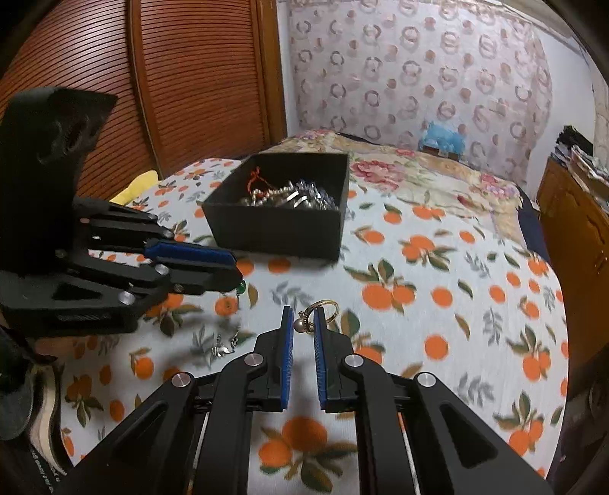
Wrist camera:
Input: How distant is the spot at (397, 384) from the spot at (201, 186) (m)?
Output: 0.392
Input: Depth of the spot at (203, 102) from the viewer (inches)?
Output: 32.6
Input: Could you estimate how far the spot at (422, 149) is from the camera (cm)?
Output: 152.7
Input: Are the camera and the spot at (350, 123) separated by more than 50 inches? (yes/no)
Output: Yes.
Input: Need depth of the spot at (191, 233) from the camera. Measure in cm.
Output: 26.4
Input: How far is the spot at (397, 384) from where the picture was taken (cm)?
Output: 7.0
